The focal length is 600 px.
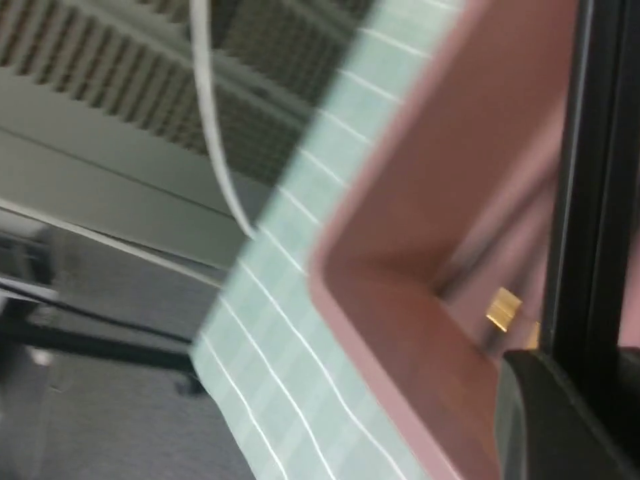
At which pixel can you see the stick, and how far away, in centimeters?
(596, 167), 10.5 centimeters

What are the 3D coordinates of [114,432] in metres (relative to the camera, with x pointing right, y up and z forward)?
(-0.859, -0.804, 2.534)

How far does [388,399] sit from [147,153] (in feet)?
2.090

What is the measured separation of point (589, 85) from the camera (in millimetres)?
104

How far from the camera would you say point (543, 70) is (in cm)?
35.4

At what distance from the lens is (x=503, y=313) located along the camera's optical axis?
1.176 feet

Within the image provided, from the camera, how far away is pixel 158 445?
2260 mm

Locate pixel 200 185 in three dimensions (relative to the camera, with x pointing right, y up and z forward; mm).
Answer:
(-175, 80, 886)

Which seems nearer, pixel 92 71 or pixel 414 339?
pixel 414 339

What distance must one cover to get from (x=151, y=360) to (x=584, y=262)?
0.590 metres

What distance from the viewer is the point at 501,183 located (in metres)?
0.380

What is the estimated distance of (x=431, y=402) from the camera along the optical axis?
29.8cm

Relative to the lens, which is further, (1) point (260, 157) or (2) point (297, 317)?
(1) point (260, 157)

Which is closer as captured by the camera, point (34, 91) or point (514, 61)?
point (514, 61)

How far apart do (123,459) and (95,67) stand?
2035 millimetres

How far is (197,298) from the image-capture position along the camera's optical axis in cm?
253.7

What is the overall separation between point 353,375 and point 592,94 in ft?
1.098

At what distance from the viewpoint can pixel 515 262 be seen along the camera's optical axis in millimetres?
360
